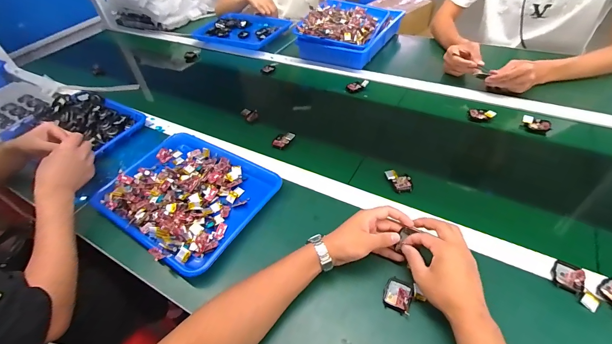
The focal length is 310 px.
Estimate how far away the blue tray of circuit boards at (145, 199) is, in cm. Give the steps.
Opposite edges: (245, 159), (155, 260)
Actual span ~ 27.8 cm
Span in the image = sqrt((245 - 155)**2 + (260 - 159)**2) = 135 px
Depth = focal length * actual span / span in the image = 310 * 27.8 / 135 = 63.8 cm
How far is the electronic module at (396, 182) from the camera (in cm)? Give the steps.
Opposite edges: (393, 169), (408, 192)
Actual span ~ 5.4 cm
Span in the image = sqrt((408 - 393)**2 + (192 - 169)**2) = 27 px
Depth = focal length * actual span / span in the image = 310 * 5.4 / 27 = 62.0 cm
